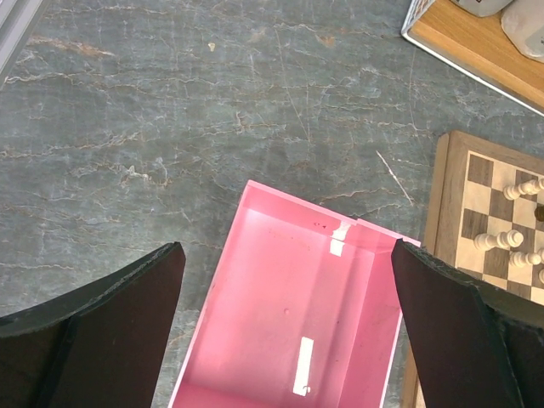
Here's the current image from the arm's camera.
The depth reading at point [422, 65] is 16.4 inches.
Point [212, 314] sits 12.6 inches from the camera.
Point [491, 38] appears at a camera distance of 16.9 inches.
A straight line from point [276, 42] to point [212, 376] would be 13.0 inches long.
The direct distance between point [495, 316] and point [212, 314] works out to 10.8 inches.
